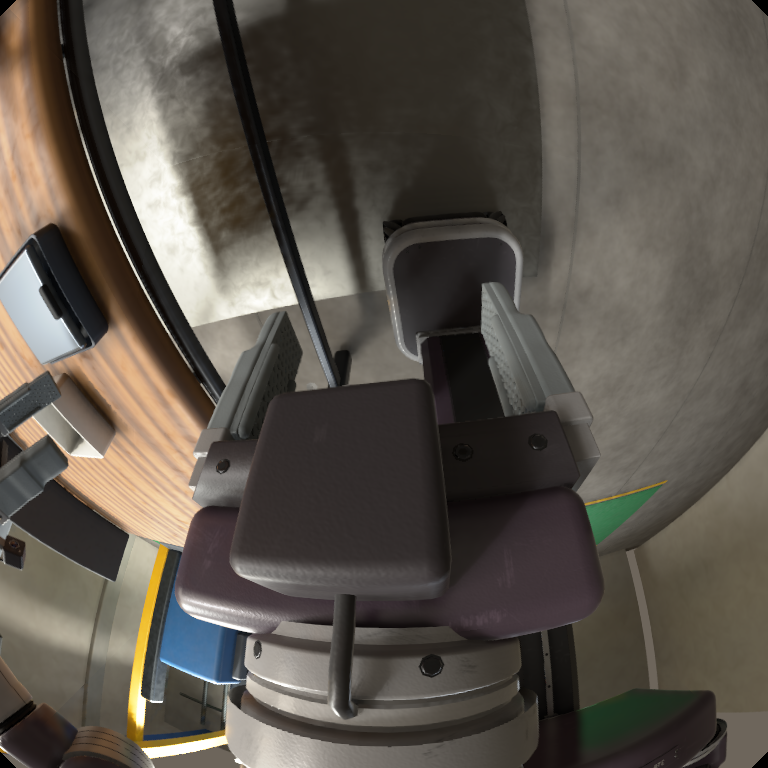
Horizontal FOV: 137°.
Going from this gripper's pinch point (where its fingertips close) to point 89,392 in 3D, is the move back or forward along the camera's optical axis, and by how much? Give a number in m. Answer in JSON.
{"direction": "forward", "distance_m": 0.152}

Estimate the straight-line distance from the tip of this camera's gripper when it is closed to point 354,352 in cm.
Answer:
120.3

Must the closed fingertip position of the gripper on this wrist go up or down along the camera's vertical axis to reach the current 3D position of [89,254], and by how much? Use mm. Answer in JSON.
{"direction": "up", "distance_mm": 83}

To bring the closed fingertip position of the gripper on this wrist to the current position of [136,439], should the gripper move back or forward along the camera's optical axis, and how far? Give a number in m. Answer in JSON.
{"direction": "forward", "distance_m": 0.221}

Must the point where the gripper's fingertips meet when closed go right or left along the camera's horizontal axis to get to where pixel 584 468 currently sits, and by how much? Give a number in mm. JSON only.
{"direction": "right", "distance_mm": 54}

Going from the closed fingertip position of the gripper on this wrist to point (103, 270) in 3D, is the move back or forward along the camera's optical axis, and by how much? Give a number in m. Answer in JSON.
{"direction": "forward", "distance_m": 0.043}

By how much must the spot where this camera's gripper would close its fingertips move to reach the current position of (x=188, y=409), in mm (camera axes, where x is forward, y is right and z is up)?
(169, -228, -62)

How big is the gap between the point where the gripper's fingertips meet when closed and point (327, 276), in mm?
1023

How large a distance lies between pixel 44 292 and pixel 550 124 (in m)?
1.20

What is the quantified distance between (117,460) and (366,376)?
110.2 cm

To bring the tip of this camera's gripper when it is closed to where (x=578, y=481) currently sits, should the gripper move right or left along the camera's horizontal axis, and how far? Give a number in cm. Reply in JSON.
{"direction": "right", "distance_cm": 5.6}

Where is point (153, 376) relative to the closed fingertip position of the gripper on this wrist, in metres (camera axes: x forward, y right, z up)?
(0.129, -0.249, -0.024)

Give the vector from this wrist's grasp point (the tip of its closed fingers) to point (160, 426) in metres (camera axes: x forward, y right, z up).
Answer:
(0.192, -0.294, -0.088)

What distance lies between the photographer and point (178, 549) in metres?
3.30

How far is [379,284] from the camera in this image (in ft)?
3.66

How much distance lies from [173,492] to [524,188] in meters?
1.25

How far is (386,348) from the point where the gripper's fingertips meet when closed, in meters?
1.18

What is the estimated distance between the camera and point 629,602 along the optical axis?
12.520ft

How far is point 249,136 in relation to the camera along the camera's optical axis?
0.56m

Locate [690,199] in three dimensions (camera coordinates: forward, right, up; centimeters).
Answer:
(71.1, 124.5, 74.9)
